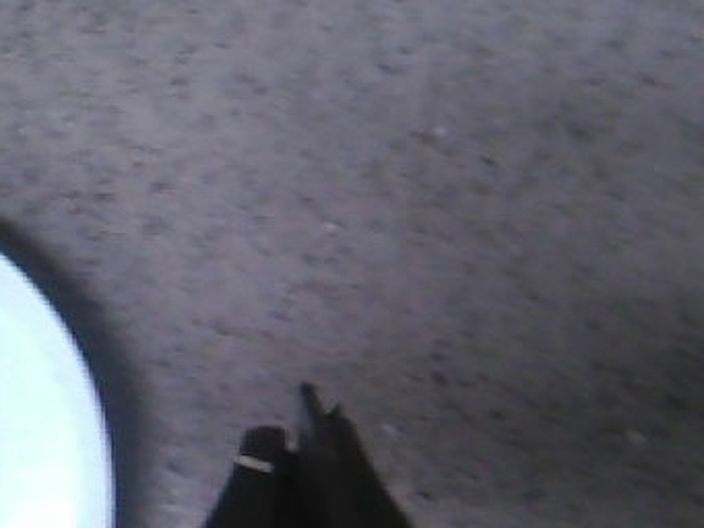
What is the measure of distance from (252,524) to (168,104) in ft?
0.74

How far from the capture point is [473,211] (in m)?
0.29

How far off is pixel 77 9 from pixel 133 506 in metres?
0.15

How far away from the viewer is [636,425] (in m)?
0.28

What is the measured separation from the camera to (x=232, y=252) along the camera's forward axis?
0.956 ft

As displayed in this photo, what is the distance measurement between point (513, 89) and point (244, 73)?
0.08m

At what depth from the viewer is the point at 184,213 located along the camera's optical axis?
293 mm

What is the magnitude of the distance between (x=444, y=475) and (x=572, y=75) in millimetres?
120

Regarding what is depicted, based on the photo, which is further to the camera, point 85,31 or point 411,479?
point 85,31

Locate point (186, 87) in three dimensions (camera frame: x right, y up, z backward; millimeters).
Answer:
(-49, 53, -299)

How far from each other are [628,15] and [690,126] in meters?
0.04

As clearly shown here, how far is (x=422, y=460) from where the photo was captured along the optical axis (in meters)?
0.28

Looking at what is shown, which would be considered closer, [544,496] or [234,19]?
[544,496]

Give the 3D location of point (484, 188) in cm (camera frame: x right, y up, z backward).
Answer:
(3.8, 2.2, -29.3)

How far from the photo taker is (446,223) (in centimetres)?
29.2

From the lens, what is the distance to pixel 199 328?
11.34 inches

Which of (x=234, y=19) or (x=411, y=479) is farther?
(x=234, y=19)

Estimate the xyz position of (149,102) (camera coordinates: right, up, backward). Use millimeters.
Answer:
(-60, 48, -299)

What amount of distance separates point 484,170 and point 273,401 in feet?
0.29

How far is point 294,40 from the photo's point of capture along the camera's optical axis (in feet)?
0.99

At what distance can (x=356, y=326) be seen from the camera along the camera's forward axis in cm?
28.8
